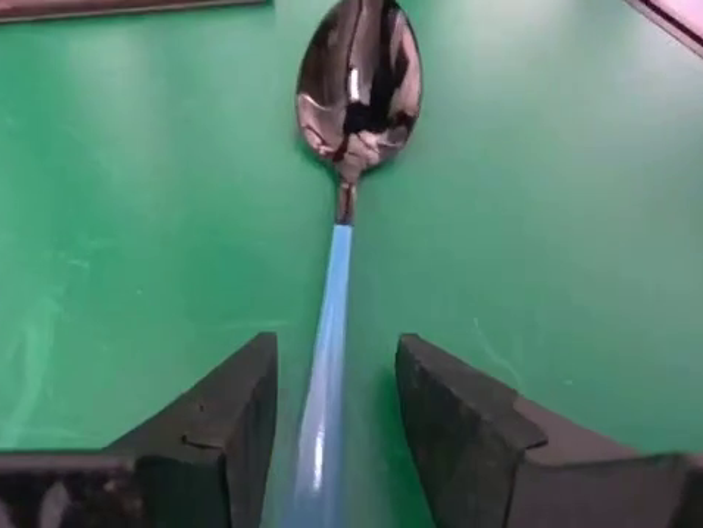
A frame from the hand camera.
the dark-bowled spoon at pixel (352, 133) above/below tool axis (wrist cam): 4.4 cm up.
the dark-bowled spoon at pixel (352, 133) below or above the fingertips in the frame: Above.
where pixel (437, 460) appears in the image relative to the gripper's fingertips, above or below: Below.
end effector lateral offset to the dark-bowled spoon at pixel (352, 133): 0.8 cm right.
